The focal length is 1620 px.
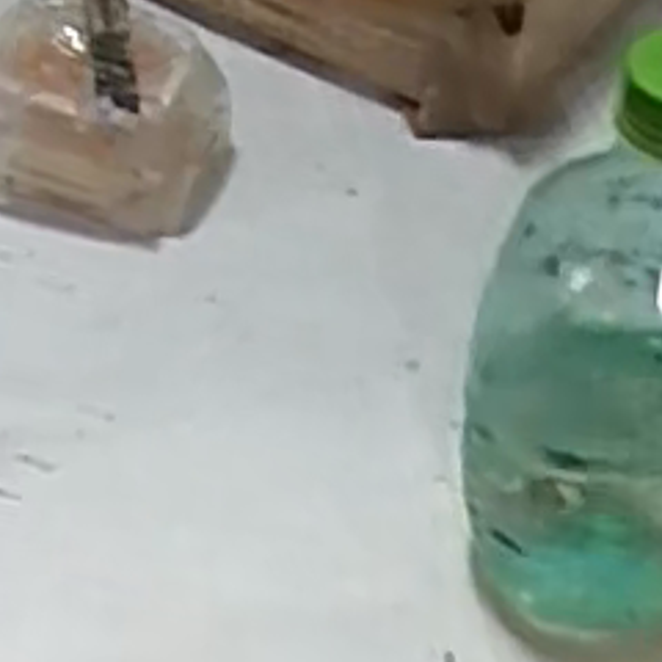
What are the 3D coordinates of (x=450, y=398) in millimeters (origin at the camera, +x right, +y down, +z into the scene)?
(43, 24, 579)

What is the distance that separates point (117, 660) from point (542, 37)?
0.997 ft

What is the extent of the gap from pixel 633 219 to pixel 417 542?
0.454 ft

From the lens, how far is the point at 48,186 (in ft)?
2.060

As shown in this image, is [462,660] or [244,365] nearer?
[462,660]

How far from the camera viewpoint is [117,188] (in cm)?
62.0

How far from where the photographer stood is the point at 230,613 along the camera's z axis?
0.527 meters

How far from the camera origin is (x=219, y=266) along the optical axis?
61.7 cm

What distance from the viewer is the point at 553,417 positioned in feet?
1.521

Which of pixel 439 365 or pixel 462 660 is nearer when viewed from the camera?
pixel 462 660

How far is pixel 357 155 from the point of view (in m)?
0.659

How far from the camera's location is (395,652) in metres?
0.515

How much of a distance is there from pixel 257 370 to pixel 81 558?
0.316 ft

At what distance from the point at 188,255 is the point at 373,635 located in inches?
7.03

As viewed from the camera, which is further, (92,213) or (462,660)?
(92,213)

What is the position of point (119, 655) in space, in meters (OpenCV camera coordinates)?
(-0.067, 0.103, 0.515)

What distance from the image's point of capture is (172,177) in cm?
61.8

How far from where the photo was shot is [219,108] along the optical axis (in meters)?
0.653

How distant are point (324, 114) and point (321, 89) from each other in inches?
0.62

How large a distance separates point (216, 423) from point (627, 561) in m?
0.155

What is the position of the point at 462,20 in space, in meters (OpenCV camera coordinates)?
(0.051, -0.121, 0.628)
